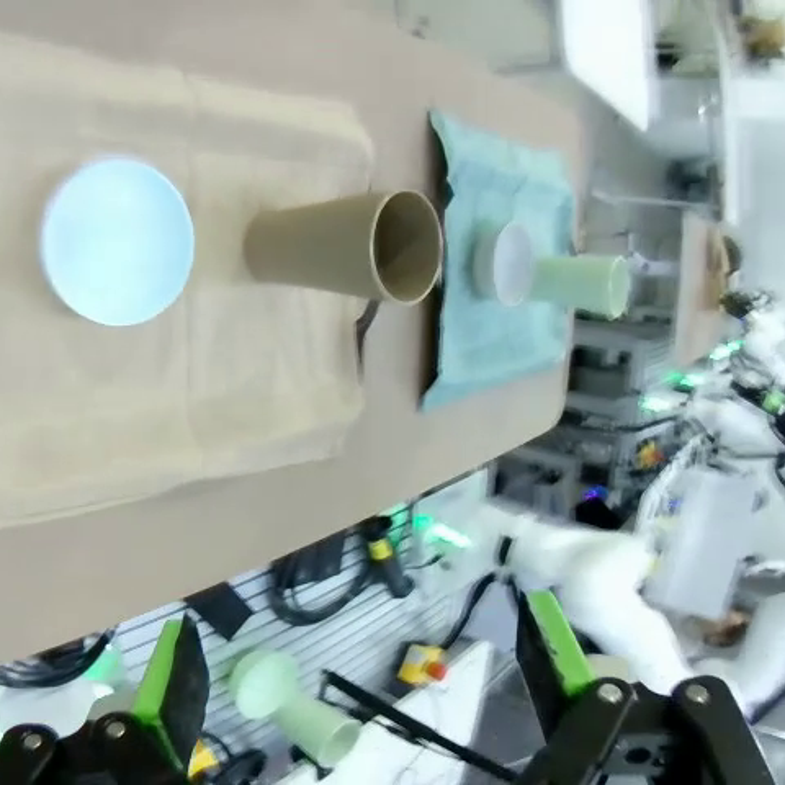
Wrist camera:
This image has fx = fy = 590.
**Question:** Estimate how far from the lens the tan-brown cup is.
A. 41 centimeters B. 23 centimeters
**Answer:** A. 41 centimeters

**Question:** Grasp planning: width of the tan-brown cup?
A. 5 centimeters B. 11 centimeters C. 7 centimeters
**Answer:** C. 7 centimeters

**Question:** what is distance of the pale blue bowl to the camera
A. 39 centimeters B. 5 centimeters C. 19 centimeters D. 9 centimeters
**Answer:** A. 39 centimeters

**Question:** How far is it from the pale blue bowl near (120, 241) over to the tan-brown cup near (344, 249)?
A. 23 centimeters B. 33 centimeters C. 16 centimeters D. 49 centimeters
**Answer:** C. 16 centimeters

